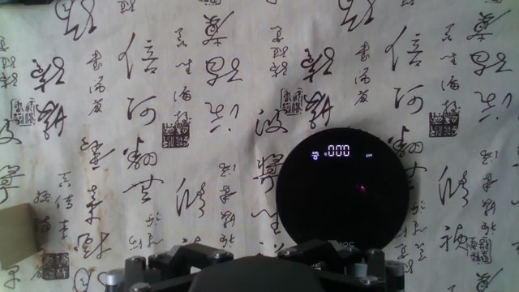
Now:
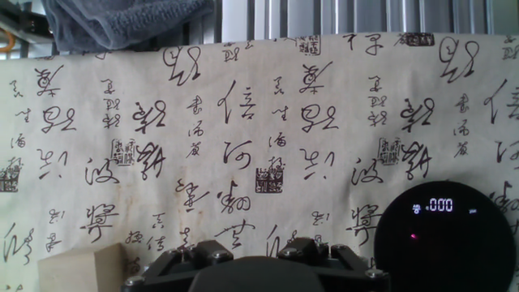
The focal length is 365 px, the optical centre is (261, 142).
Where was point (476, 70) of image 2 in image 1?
[375, 18]
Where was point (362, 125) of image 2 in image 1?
[265, 76]
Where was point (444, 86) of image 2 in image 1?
[345, 34]
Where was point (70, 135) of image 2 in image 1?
out of view
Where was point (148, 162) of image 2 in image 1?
[49, 121]
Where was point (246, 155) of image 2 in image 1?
[151, 110]
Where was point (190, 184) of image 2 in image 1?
[95, 142]
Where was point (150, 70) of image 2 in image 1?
[43, 25]
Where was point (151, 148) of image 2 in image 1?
[51, 106]
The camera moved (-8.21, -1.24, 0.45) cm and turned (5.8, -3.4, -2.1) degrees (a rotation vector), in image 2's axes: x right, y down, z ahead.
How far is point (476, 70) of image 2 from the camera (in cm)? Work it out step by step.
In image 1: (375, 18)
Lens distortion: small
Without the rotation = (375, 18) rotated by (-5.8, 3.4, 2.1) degrees = (399, 60)
Disparity in x = 399 − 476 = -77 px
Pixels from centre = 399 − 261 = 138 px
Depth = (focal length × move right − pixels from centre × move ahead) ÷ disparity = (365 × (-8.21) − 138 × 0.45) ÷ (-77) = (-2996.65 − 62.1) ÷ (-77) = -3058.75 ÷ (-77) = 39.7 cm
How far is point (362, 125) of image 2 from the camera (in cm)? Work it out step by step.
In image 1: (265, 76)
Lens distortion: small
Without the rotation = (265, 76) rotated by (-5.8, 3.4, 2.1) degrees = (288, 114)
Disparity in x = 288 − 362 = -74 px
Pixels from centre = 288 − 261 = 27 px
Depth = (focal length × move right − pixels from centre × move ahead) ÷ disparity = (365 × (-8.21) − 27 × 0.45) ÷ (-74) = (-2996.65 − 12.15) ÷ (-74) = -3008.8 ÷ (-74) = 40.7 cm
